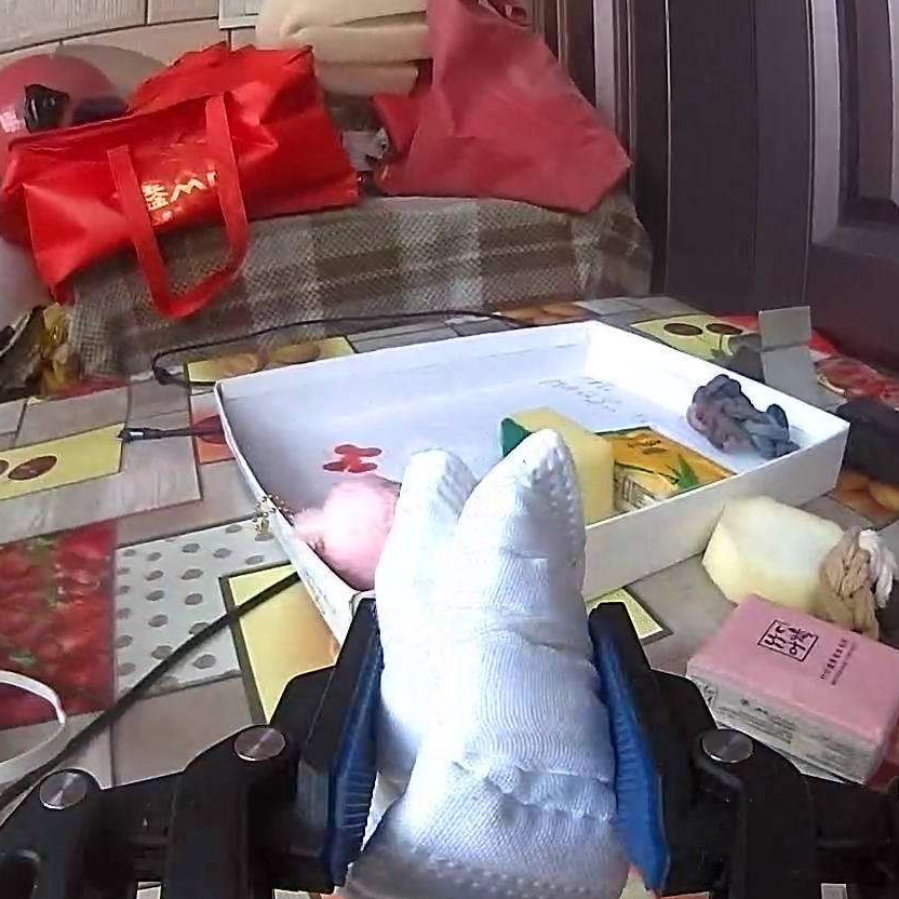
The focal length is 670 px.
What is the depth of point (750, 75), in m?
0.82
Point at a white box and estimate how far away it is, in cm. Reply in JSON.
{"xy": [403, 402], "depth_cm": 45.5}
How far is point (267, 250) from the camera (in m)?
0.68
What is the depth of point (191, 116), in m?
0.60
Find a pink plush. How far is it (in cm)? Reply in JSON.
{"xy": [349, 528], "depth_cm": 22.2}
